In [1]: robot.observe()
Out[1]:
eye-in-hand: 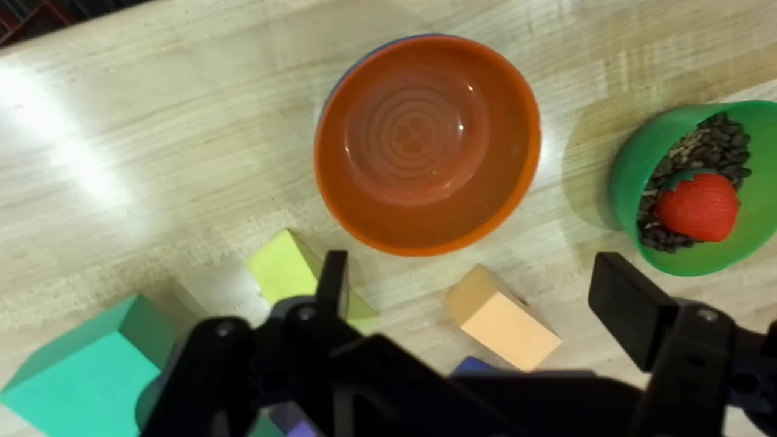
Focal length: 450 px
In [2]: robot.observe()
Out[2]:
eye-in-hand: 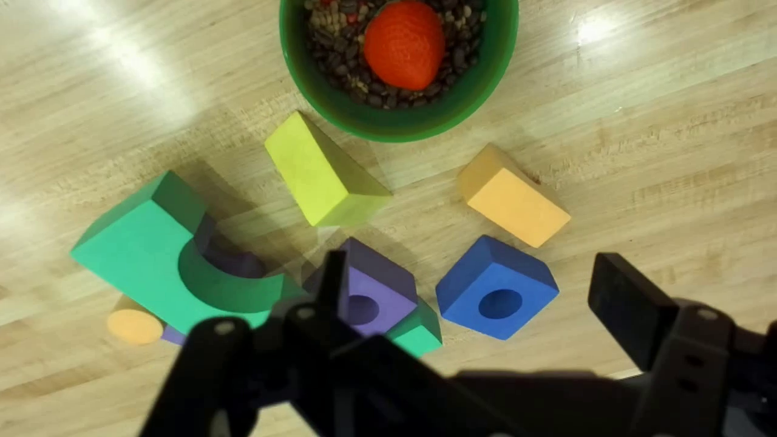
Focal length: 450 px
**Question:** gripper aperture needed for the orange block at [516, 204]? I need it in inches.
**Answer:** around 1.6 inches

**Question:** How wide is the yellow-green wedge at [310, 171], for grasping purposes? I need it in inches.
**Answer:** around 2.1 inches

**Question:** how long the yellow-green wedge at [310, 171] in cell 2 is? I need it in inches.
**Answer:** around 3.8 inches

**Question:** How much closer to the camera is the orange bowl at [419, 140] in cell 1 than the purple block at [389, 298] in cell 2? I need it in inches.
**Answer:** 3.8 inches

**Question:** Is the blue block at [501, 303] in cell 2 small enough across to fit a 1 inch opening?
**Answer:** no

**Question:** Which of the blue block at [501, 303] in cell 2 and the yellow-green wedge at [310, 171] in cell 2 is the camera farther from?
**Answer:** the blue block

